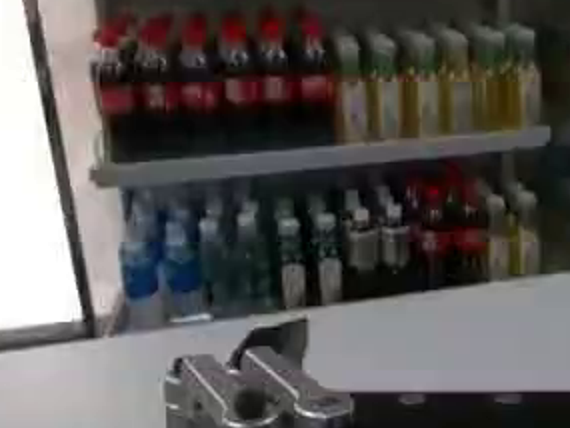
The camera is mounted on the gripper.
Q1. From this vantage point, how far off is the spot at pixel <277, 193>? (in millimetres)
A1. 1507 mm.

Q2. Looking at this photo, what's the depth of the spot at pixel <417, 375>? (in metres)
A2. About 0.448 m from the camera.

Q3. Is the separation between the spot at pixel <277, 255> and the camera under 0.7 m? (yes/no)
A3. No.

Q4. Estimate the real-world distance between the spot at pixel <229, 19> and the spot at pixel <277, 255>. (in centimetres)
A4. Best guess: 48.9 cm.

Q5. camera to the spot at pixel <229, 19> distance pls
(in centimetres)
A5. 136.1 cm, roughly.

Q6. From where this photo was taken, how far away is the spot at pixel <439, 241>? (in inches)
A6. Around 52.8 in.

